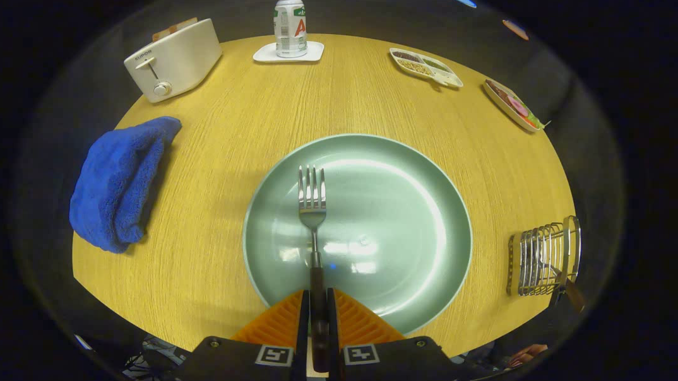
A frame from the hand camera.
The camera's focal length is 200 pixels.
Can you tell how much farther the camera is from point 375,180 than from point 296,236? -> 3 centimeters
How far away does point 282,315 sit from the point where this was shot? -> 9 centimeters
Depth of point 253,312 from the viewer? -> 14 centimeters
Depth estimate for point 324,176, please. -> 20 centimeters
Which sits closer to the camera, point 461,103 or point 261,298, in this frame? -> Point 261,298
